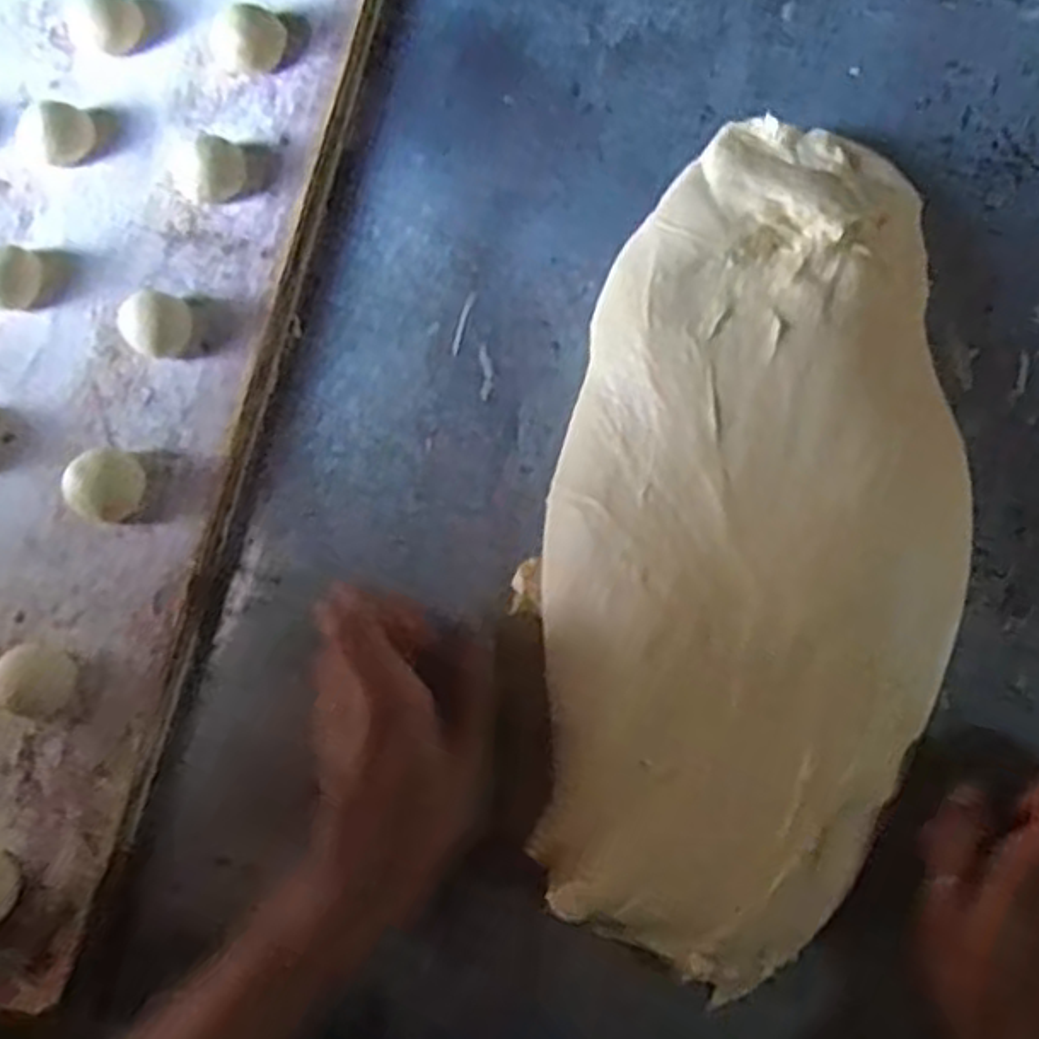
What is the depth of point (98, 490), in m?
0.464
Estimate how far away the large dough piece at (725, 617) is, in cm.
44.8
